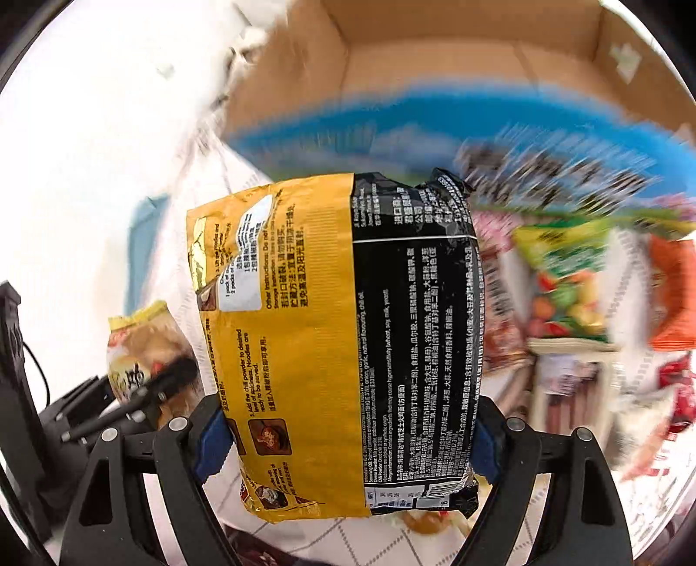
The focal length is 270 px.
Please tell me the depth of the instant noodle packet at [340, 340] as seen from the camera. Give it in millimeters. 74 mm
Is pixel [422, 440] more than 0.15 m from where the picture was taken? no
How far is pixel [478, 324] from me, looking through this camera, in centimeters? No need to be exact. 7 cm
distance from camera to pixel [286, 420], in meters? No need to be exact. 0.08 m
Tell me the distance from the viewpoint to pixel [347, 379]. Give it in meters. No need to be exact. 0.07 m
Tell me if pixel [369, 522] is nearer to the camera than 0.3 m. yes
